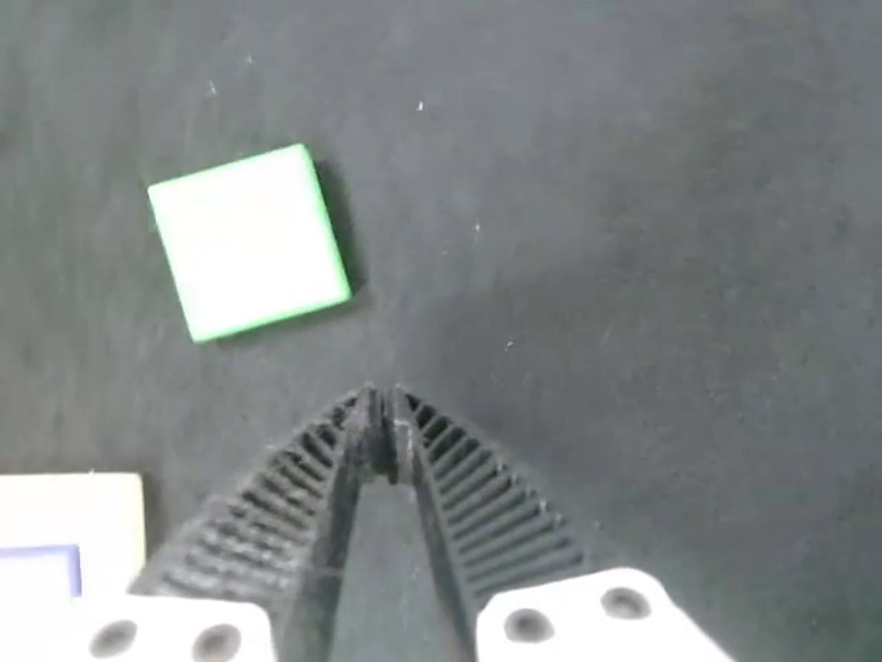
After a horizontal flip (left swapped with right), which half of the image would the green square be in, left or right? -> right
If the tray located at column 61, row 508 were shoved to the right across the picture, would it head toward the edge or the middle? -> the middle
In a left-to-right scan of the image, is the green square met after or before the midpoint? -> before
